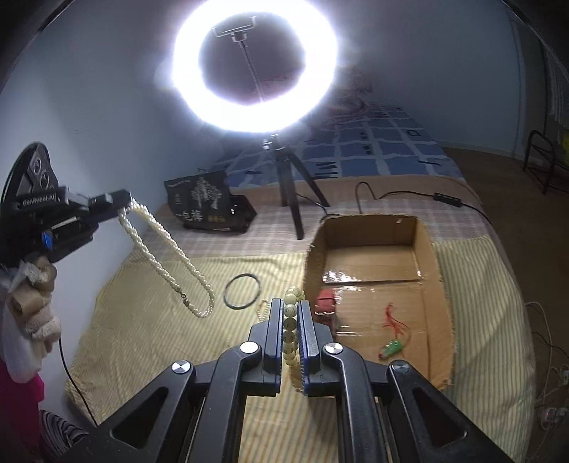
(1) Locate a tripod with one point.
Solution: <288, 199>
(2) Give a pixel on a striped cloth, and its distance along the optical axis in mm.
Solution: <142, 313>, 389 mm
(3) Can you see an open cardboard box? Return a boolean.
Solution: true
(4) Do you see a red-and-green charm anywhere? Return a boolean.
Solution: true
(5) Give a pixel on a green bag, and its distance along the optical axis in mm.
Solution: This image doesn't seem to have a green bag in it.
